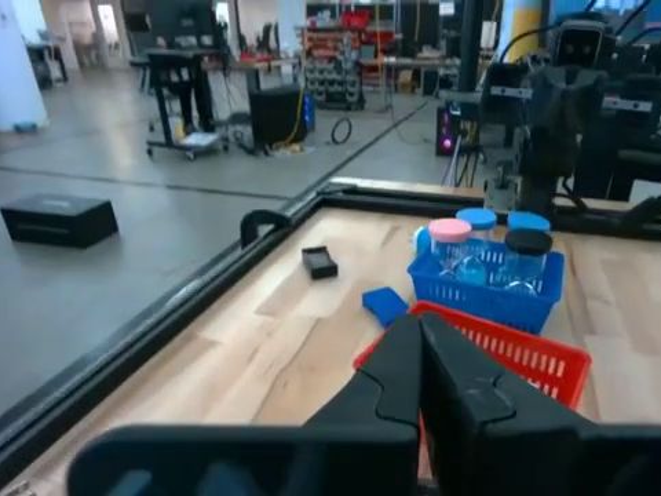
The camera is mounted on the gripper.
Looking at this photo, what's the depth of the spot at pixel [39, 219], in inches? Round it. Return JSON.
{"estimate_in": 109}
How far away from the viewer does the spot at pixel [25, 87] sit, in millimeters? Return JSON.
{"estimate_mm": 5252}
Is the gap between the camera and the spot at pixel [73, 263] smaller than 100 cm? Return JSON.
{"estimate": false}
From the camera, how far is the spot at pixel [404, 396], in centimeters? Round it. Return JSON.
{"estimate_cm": 6}
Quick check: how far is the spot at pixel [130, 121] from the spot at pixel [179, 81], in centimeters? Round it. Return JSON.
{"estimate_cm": 140}
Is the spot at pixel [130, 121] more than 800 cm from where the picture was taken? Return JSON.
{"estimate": false}
